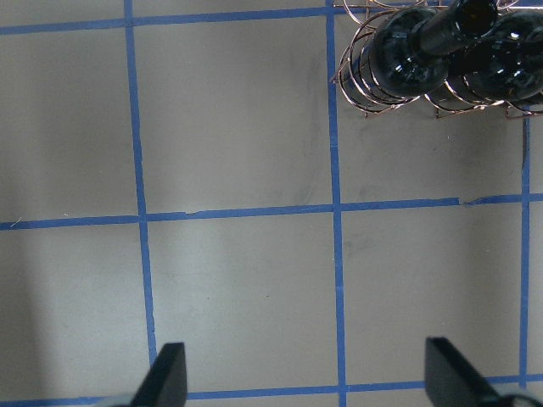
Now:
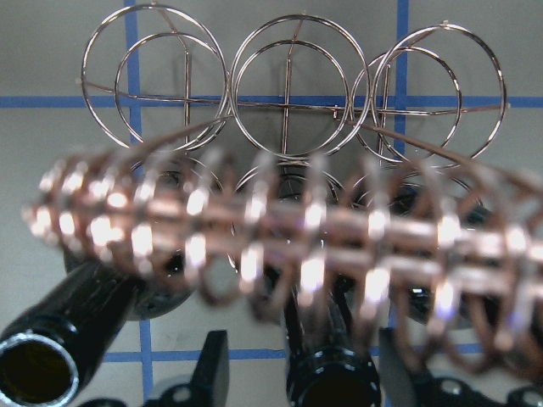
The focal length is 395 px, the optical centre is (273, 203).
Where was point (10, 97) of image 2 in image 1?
[239, 12]
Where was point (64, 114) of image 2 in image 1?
[278, 23]
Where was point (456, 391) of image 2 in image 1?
on the gripper
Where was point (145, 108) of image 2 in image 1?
[337, 15]
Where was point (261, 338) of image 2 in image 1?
[424, 191]
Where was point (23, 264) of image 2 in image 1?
[245, 139]
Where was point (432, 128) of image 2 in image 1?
out of view
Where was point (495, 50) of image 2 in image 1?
out of view
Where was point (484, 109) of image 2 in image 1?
out of view
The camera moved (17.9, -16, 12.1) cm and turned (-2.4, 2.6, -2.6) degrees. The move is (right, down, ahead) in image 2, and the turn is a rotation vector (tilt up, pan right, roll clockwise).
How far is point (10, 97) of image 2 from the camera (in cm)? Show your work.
Match in image 1: (239, 12)
Lens distortion: small
Corrected for the turn = (239, 12) rotated by (2.4, -2.6, 2.6) degrees = (229, -12)
Disparity in x = 229 − 10 = 219 px
Pixels from centre = 229 − 273 = -44 px
Depth = (focal length × move right − pixels from centre × move ahead) / disparity = (395 × 17.9 − (-44) × 12.1) / 219 = (7070.5 − (-532.4)) / 219 = 7602.9 / 219 = 34.7 cm
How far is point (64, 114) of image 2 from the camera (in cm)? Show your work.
Match in image 1: (278, 23)
Lens distortion: small
Corrected for the turn = (278, 23) rotated by (2.4, -2.6, 2.6) degrees = (269, 3)
Disparity in x = 269 − 64 = 205 px
Pixels from centre = 269 − 273 = -4 px
Depth = (focal length × move right − pixels from centre × move ahead) / disparity = (395 × 17.9 − (-4) × 12.1) / 205 = (7070.5 − (-48.4)) / 205 = 7118.9 / 205 = 34.7 cm
